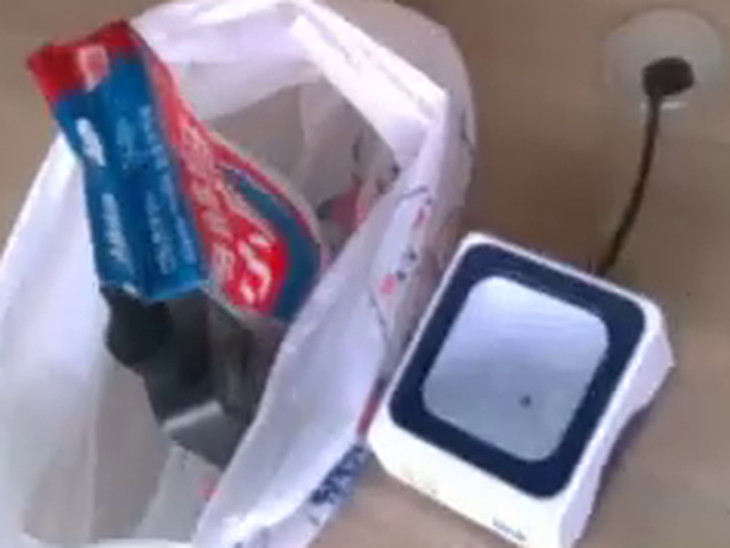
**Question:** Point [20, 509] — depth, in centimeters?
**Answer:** Around 48.1cm.

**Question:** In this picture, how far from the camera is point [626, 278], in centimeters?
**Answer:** Roughly 48.5cm from the viewpoint.

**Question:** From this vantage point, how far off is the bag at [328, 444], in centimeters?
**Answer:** That's 41.4cm.

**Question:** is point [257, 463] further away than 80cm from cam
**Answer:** no

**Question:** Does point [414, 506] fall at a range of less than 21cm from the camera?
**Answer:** no

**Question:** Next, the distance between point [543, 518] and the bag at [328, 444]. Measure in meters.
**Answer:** Around 0.092m, point to point.

